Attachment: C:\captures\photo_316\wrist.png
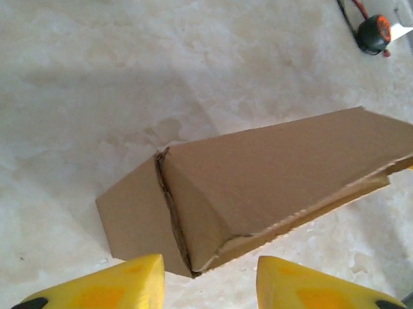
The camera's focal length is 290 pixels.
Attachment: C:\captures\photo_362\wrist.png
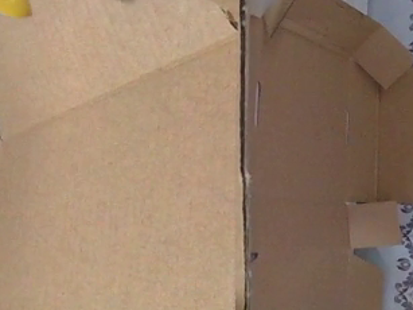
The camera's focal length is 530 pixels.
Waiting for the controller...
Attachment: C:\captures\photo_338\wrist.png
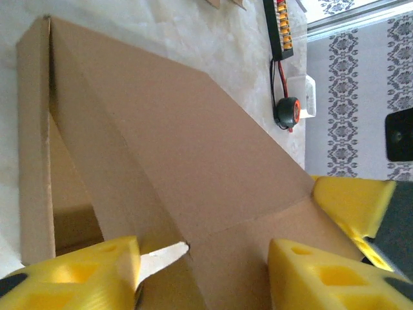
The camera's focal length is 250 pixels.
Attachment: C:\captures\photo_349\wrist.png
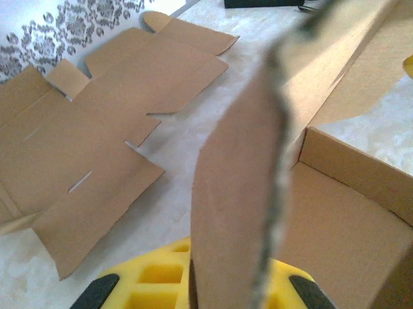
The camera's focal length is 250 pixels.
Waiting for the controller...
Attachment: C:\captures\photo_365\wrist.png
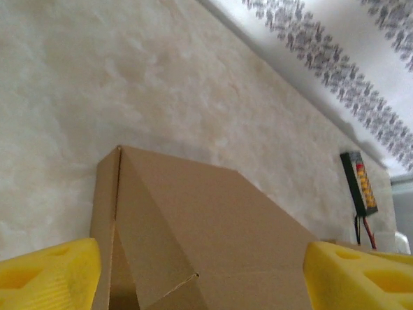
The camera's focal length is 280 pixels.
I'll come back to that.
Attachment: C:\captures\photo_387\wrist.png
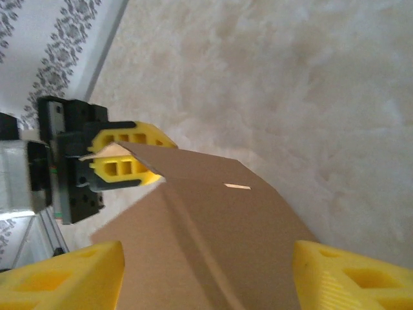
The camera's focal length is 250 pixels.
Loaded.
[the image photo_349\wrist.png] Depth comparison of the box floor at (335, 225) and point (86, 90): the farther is point (86, 90).
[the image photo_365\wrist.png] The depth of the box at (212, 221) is 17.8 cm.
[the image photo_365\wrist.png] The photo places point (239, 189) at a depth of 26.3 cm.
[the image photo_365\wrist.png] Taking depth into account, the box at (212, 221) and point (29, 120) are 19.3 cm apart.
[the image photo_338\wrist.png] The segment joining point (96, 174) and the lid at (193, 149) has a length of 4.8 cm.
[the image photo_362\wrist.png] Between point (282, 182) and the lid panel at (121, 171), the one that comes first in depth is the lid panel at (121, 171).
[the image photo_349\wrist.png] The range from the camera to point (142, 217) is 28.1 cm.
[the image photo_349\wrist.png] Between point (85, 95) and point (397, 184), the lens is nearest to point (397, 184).
